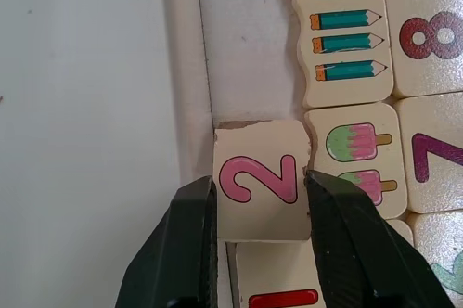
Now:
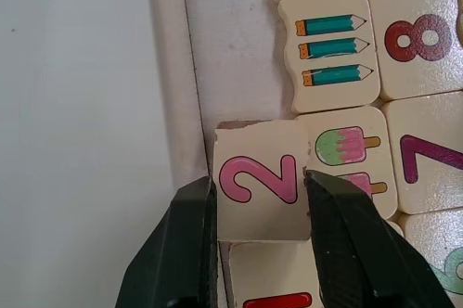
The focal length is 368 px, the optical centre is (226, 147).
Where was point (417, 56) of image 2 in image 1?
[431, 53]
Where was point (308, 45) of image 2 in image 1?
[322, 39]
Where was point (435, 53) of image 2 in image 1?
[450, 51]
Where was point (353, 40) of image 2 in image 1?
[367, 35]
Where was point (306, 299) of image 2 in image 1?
[313, 295]
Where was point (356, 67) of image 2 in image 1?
[370, 63]
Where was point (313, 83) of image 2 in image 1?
[325, 77]
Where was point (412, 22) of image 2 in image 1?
[428, 19]
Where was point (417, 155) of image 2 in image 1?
[429, 154]
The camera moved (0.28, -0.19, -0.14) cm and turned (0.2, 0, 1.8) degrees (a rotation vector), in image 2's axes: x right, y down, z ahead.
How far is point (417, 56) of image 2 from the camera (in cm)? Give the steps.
In image 1: (431, 53)
Lens distortion: small
Corrected for the turn = (431, 53) rotated by (-0.2, 0, -1.8) degrees = (428, 48)
Disparity in x = 428 − 417 = 11 px
Pixels from centre = 428 − 226 = 202 px
Depth = (focal length × move right − pixels from centre × move ahead) / disparity = (368 × 0.28 − 202 × (-0.14)) / 11 = (103.04 − (-28.28)) / 11 = 131.32 / 11 = 11.9 cm
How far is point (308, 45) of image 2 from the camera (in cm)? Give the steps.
In image 1: (322, 39)
Lens distortion: small
Corrected for the turn = (322, 39) rotated by (-0.2, 0, -1.8) degrees = (318, 37)
Disparity in x = 318 − 308 = 10 px
Pixels from centre = 318 − 226 = 92 px
Depth = (focal length × move right − pixels from centre × move ahead) / disparity = (368 × 0.28 − 92 × (-0.14)) / 10 = (103.04 − (-12.88)) / 10 = 115.92 / 10 = 11.6 cm
